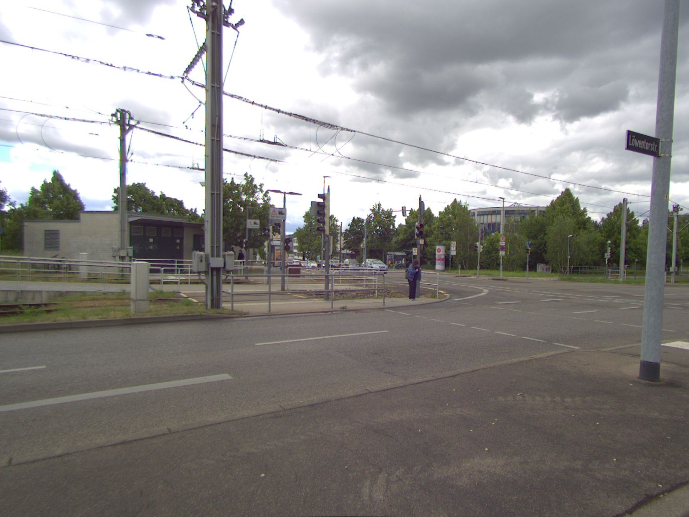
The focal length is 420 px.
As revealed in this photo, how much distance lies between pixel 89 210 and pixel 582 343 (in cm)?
2894

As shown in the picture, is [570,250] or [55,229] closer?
[55,229]

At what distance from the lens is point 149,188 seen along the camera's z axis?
167 ft

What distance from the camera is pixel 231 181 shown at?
31552 millimetres

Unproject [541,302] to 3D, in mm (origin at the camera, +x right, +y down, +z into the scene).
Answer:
(7120, 1536, 15270)

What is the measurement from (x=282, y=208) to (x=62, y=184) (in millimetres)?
35263

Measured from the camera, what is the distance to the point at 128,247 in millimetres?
22394

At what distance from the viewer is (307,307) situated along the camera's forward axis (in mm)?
11783

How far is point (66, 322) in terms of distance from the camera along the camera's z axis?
28.1ft

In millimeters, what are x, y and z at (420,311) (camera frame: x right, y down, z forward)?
(2103, 1426, 11759)

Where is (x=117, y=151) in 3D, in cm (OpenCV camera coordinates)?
(-1171, -530, 2206)

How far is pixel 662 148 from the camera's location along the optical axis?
4.91m

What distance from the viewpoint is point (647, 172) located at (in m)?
4.96

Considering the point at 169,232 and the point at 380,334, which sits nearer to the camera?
the point at 380,334

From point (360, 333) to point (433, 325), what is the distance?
2.10 meters

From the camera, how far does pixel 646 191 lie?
4.97 meters

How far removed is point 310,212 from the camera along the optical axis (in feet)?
49.1

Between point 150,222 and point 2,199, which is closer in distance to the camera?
point 150,222

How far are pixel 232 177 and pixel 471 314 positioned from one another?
2435 cm

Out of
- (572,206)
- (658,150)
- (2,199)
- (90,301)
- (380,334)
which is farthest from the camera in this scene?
(572,206)

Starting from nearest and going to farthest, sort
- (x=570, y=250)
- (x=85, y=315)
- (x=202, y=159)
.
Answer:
(x=85, y=315) → (x=202, y=159) → (x=570, y=250)

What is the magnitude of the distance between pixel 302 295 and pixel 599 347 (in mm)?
10567

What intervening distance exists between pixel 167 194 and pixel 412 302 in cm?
5343
